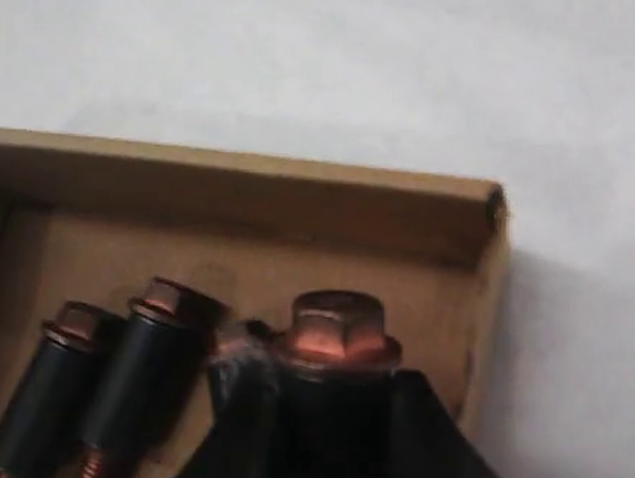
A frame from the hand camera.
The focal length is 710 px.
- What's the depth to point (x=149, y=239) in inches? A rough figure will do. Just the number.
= 8
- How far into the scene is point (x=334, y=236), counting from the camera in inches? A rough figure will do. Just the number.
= 7
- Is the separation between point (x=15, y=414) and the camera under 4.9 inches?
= no
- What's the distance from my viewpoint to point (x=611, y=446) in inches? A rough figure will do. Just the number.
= 6
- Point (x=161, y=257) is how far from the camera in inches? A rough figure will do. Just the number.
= 8
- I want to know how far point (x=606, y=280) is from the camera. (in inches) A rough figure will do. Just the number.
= 7
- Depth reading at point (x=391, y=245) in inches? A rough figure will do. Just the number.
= 7
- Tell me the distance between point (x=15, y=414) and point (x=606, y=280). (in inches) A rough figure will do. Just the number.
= 6
